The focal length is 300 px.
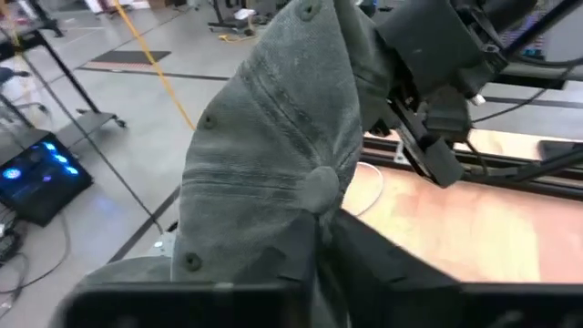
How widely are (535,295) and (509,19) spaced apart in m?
0.214

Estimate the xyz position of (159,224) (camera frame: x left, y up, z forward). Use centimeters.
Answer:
(82.0, -35.2, 179.7)

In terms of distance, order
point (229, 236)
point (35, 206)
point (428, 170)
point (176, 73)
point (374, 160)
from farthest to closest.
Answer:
1. point (176, 73)
2. point (35, 206)
3. point (374, 160)
4. point (428, 170)
5. point (229, 236)

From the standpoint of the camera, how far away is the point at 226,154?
0.121 metres

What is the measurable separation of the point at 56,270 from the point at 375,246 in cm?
221.5

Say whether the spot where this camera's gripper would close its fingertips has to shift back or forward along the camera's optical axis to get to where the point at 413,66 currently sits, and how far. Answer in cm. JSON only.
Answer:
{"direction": "forward", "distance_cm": 4.2}

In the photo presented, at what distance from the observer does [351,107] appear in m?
0.120

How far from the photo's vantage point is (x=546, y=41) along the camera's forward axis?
0.798 metres

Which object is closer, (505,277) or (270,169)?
(270,169)

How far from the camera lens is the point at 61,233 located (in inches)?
74.87

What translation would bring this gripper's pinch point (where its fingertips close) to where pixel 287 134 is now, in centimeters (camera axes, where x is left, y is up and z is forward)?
(1.3, 3.2, 1.0)

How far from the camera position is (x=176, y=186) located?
6.686 feet

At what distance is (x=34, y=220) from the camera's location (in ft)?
6.412

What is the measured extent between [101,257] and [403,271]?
206.2cm

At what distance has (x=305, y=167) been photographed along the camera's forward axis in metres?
0.119

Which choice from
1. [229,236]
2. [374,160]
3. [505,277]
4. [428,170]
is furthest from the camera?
[374,160]

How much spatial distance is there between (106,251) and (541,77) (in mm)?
2126

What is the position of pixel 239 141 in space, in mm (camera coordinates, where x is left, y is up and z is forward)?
(22, 10, 121)

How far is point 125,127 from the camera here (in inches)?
108.50

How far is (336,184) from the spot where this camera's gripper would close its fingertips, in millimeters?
15

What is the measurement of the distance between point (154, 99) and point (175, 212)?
1.727m

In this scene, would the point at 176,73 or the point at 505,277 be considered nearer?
the point at 505,277

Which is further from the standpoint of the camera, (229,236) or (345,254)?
(229,236)

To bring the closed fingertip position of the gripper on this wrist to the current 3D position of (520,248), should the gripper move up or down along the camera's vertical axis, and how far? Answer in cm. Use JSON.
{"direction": "down", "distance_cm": 11.5}

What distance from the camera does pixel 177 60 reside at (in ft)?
12.118

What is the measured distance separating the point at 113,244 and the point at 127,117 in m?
1.590

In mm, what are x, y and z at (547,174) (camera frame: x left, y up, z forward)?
(-474, -14, 544)
